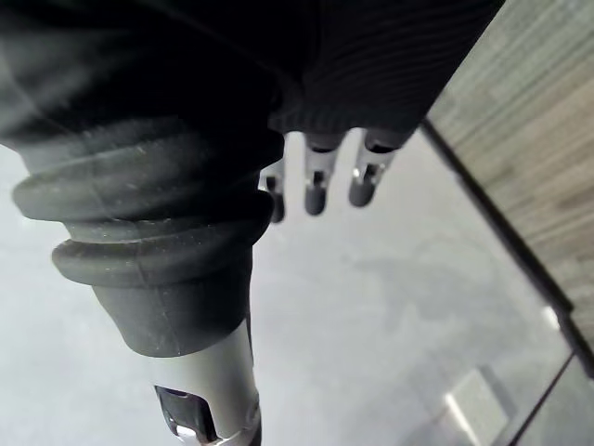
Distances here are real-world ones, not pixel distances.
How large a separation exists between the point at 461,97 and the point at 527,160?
8.08 inches

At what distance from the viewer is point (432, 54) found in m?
0.068

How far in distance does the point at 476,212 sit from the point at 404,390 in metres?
0.487

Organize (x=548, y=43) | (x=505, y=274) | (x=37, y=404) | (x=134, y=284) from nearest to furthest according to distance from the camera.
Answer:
(x=134, y=284) < (x=37, y=404) < (x=548, y=43) < (x=505, y=274)

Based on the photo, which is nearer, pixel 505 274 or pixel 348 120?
pixel 348 120

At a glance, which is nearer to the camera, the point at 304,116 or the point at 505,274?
the point at 304,116

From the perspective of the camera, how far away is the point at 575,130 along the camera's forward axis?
20.36 inches

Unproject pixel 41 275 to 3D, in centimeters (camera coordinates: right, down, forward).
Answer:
(-28.1, 4.6, 31.4)

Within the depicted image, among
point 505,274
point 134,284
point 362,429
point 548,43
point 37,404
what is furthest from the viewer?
point 505,274

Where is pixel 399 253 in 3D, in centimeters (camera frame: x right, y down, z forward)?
(21.0, 3.6, 53.9)

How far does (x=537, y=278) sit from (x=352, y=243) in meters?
0.485

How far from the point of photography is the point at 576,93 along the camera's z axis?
0.499 m

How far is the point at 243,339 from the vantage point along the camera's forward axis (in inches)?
3.49

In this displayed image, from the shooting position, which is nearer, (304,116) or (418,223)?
(304,116)

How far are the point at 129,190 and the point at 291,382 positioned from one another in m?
0.378

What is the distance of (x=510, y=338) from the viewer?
55.6 centimetres

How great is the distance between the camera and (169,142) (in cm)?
4.9

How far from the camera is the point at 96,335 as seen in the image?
0.310 meters

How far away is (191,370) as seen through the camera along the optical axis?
0.262 ft

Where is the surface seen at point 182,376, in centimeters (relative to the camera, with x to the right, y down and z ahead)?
(-3.1, 4.1, 8.0)

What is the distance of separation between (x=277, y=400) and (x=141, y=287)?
0.352 meters

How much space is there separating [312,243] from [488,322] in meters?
0.394

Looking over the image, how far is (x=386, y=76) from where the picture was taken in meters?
0.073
